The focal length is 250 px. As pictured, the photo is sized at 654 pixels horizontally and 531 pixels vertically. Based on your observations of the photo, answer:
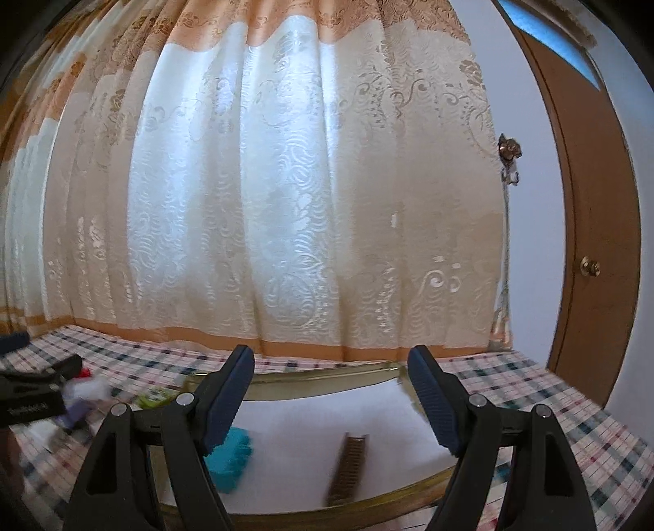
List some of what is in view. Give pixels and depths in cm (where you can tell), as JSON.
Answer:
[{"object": "lace curtain", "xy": [286, 184]}, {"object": "wooden door", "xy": [593, 204]}, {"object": "teal brick", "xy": [231, 459], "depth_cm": 15.8}, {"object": "brown strip", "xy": [348, 470], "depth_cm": 17.4}]

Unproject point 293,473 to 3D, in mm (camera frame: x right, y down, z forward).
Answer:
(-33, 179, 181)

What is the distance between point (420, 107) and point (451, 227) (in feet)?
0.72

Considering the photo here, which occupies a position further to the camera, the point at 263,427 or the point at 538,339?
the point at 538,339

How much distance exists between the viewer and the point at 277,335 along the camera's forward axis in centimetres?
43.8

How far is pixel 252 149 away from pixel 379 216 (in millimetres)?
242

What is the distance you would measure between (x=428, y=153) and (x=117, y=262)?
2.088 ft

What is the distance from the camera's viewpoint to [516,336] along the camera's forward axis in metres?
0.48

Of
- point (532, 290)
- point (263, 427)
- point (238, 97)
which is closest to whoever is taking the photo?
point (263, 427)

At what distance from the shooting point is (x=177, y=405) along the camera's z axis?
6.4 cm

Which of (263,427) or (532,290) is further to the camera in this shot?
(532,290)

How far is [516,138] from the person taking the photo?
41.8 cm

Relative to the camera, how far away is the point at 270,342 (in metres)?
0.44

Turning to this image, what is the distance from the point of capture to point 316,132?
0.36 meters

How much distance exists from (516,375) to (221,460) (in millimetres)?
461

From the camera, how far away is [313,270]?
401 mm

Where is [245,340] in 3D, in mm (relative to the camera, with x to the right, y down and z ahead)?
(-154, 108, 434)

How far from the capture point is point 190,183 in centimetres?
40.2
